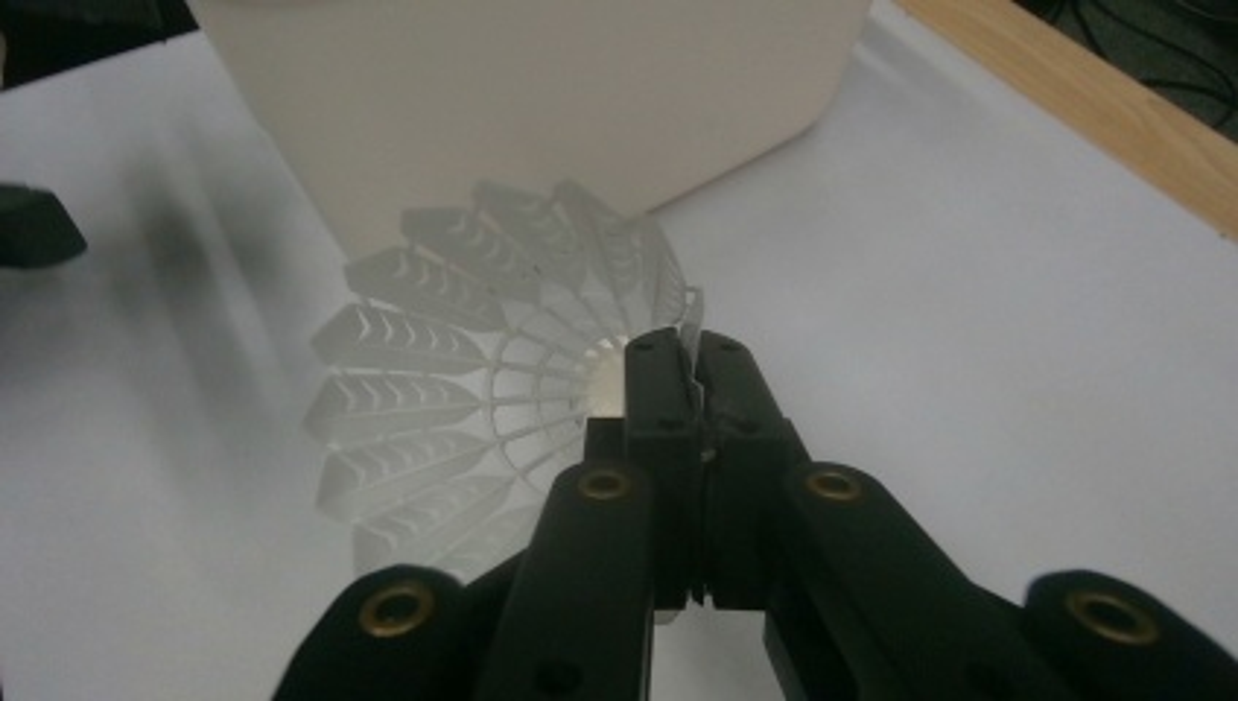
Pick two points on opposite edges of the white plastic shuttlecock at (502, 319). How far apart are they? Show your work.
Real size: about 9.9 cm
Edges: (347, 520), (596, 199)
Apparent size = sqrt((596 - 347)^2 + (520 - 199)^2) = 406 px
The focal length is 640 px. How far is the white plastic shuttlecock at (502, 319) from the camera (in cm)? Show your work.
Depth = focal length * real size / apparent size = 640 * 9.9 / 406 = 15.6 cm
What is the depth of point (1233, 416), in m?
0.252
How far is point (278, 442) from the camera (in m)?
0.241
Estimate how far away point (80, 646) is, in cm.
20.7
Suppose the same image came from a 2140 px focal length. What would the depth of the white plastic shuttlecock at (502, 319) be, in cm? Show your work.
Depth = focal length * real size / apparent size = 2140 * 9.9 / 406 = 52.2 cm
